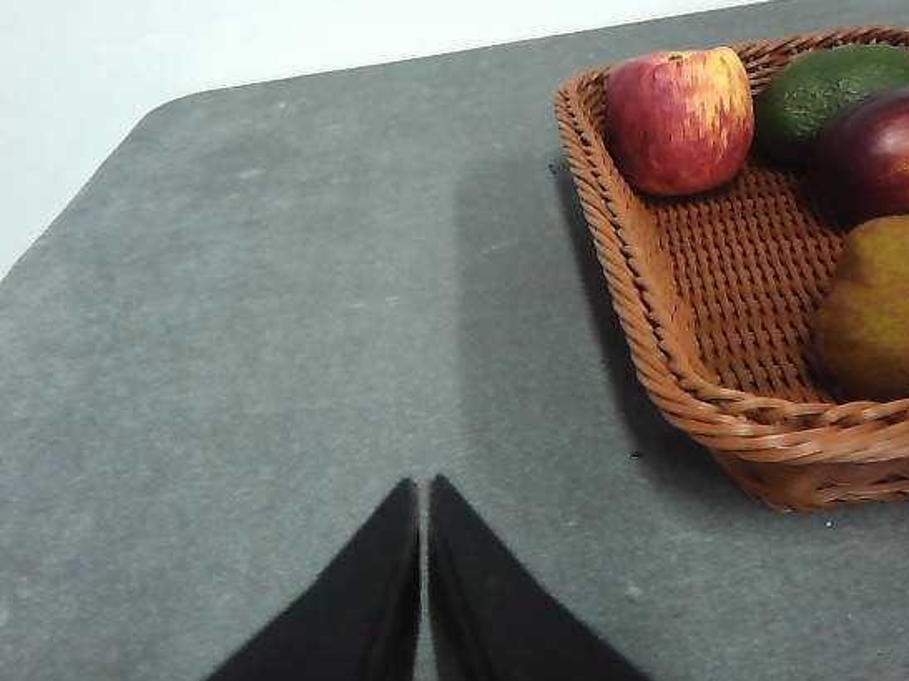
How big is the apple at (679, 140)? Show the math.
Actual span: about 6.7 cm
Opposite edges: (673, 52), (684, 193)
Span in the image = sqrt((684 - 673)^2 + (193 - 52)^2) = 141 px
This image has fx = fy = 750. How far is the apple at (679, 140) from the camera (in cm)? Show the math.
Depth = focal length * actual span / span in the image = 750 * 6.7 / 141 = 35.6 cm
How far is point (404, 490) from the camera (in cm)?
11.5
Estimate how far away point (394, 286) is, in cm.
38.7
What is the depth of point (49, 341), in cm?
39.7
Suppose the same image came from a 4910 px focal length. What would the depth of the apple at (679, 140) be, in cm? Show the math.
Depth = focal length * actual span / span in the image = 4910 * 6.7 / 141 = 233.3 cm
